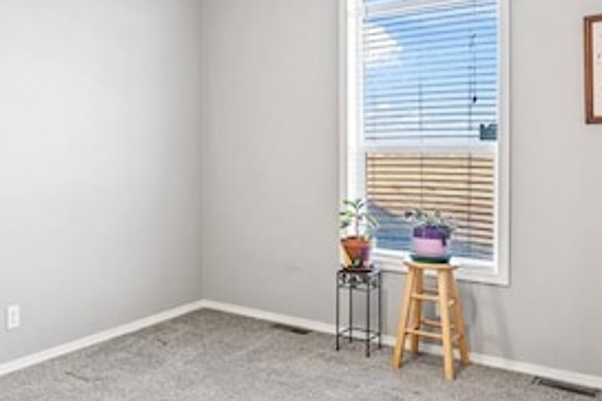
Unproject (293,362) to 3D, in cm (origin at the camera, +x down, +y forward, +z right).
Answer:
(92, 386, -8)

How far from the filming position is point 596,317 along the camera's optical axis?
3683mm

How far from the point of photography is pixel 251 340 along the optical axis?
424cm

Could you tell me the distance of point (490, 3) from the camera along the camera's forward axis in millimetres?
3881

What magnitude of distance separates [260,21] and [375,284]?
1.99 metres

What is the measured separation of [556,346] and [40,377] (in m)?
2.75

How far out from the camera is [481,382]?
3.67m

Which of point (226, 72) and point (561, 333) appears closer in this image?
point (561, 333)

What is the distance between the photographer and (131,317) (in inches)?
170

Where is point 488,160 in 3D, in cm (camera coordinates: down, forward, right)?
(-25, 399, 104)

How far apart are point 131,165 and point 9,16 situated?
132cm

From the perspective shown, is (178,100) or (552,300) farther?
(178,100)

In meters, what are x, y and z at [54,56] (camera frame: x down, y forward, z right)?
(-0.85, 3.59, -1.47)

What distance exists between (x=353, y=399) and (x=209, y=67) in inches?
105

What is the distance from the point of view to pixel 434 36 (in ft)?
13.4

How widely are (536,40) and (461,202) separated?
1.00 m

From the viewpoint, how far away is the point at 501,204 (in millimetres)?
3887

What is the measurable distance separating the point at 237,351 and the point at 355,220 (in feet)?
3.68

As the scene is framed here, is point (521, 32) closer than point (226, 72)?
Yes

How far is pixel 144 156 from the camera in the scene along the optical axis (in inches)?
172

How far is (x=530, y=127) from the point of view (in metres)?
3.77
